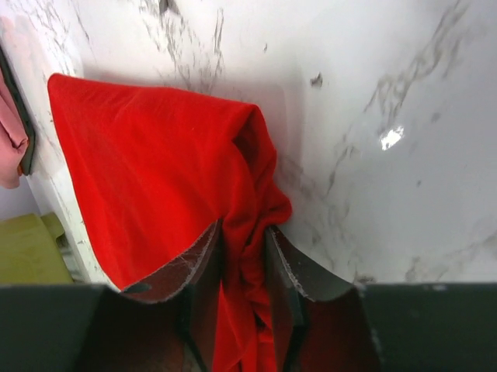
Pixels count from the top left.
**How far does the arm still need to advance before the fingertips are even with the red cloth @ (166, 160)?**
3.6 centimetres

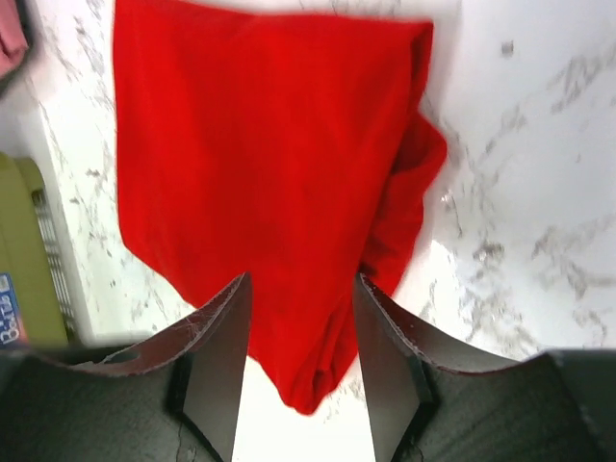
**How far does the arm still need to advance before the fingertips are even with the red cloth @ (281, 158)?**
7.8 centimetres

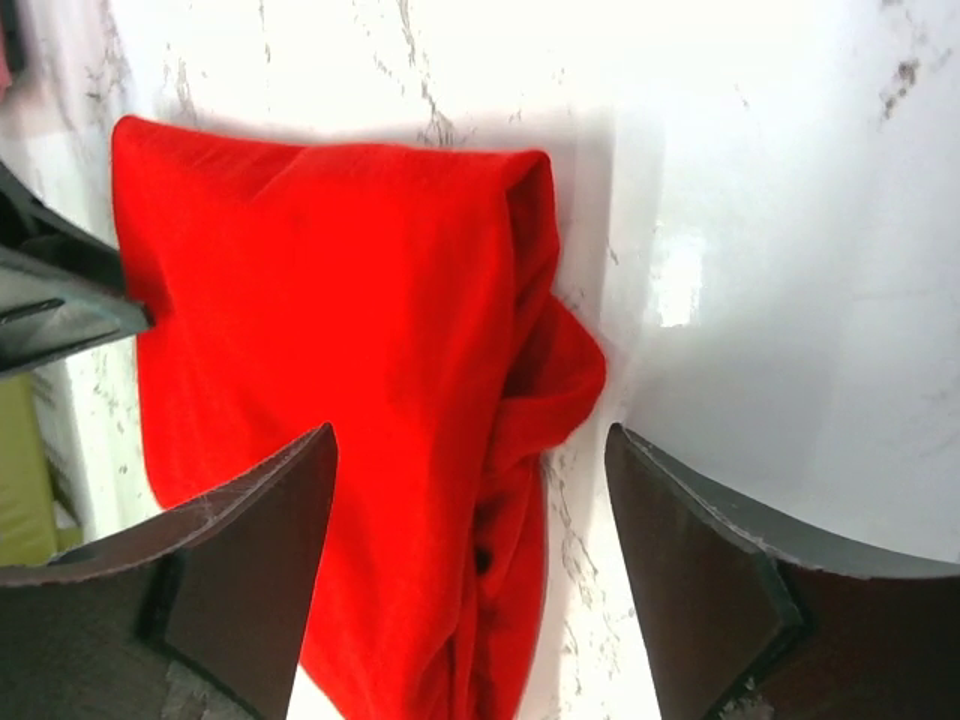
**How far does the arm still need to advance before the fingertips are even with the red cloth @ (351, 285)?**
4.5 centimetres

